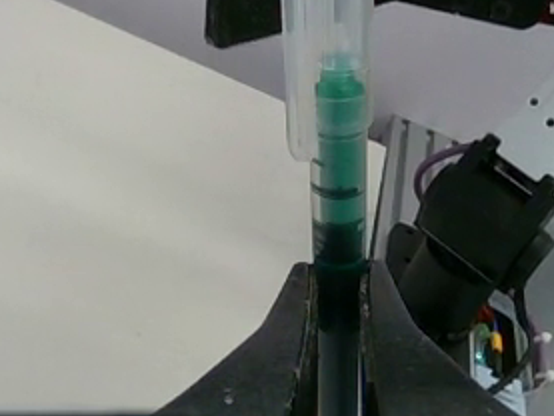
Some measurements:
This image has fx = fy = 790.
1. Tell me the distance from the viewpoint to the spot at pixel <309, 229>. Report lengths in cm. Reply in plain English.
Looks like 63.4 cm.
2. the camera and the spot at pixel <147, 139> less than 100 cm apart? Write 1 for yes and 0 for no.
1
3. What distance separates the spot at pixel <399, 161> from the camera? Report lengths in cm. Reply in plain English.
76.8 cm or so.
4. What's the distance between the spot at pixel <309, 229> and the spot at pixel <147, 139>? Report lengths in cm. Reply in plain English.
They're about 15.1 cm apart.
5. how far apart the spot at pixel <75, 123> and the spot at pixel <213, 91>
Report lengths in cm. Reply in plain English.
My estimate is 15.9 cm.
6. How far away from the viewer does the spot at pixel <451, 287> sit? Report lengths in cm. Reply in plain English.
Approximately 53.3 cm.
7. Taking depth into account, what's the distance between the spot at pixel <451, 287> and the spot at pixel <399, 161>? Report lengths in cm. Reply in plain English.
It's about 25.5 cm.
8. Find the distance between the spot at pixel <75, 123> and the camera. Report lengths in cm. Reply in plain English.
Roughly 62.9 cm.
